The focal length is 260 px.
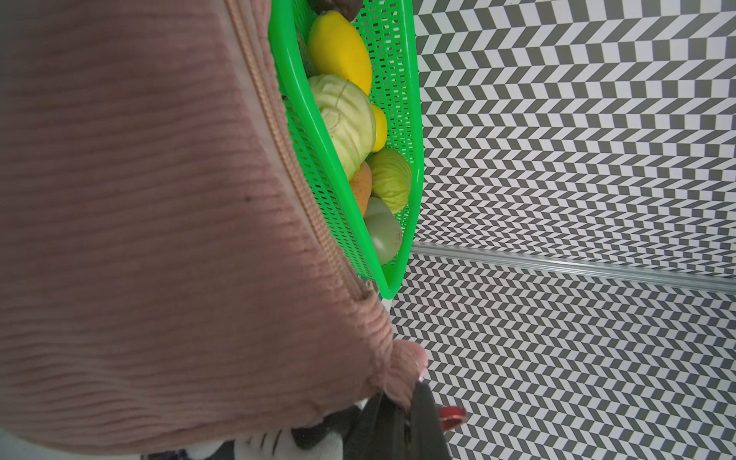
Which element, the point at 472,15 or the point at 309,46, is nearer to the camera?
the point at 309,46

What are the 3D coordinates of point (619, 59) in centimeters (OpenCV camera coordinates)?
(34.7, -23.8, 36.8)

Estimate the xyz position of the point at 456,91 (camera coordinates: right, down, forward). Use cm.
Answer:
(14.1, -24.2, 45.9)

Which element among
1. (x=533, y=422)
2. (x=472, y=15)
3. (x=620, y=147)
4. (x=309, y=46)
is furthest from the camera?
(x=533, y=422)

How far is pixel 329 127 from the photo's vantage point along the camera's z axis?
21.2 centimetres

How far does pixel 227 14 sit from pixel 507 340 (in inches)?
34.70

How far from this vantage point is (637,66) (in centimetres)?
36.9

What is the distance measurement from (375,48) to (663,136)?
1.661ft

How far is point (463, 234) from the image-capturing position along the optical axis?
0.819 m

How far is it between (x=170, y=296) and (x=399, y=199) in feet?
1.042

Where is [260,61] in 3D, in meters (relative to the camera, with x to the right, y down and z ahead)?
(-0.034, -0.048, 0.075)

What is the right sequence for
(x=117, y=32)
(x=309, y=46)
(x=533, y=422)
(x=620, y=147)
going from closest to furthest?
(x=117, y=32) < (x=309, y=46) < (x=620, y=147) < (x=533, y=422)

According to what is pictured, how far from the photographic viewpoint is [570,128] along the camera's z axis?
46.9 centimetres

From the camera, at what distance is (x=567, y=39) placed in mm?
364

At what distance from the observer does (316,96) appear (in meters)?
0.208

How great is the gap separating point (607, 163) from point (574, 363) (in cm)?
50.8

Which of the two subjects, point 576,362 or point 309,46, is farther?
point 576,362

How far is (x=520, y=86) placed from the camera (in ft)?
1.411

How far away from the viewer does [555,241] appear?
0.749 metres

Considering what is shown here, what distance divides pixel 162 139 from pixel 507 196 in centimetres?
69.3

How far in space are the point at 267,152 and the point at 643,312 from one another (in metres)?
1.011

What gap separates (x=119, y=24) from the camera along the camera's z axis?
0.198 feet

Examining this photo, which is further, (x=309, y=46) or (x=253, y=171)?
(x=309, y=46)
